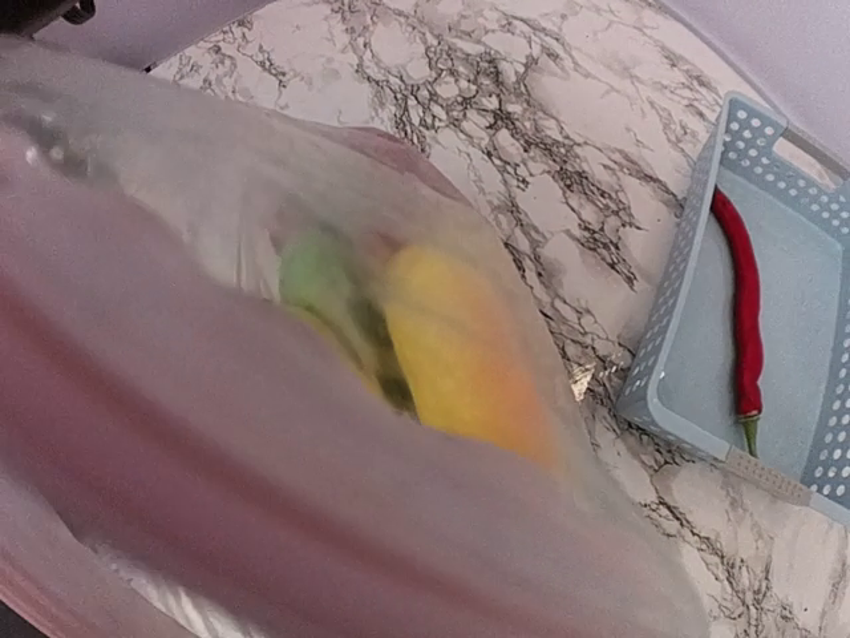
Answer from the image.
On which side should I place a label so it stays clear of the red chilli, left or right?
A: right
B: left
B
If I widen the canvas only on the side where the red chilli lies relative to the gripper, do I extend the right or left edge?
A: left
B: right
B
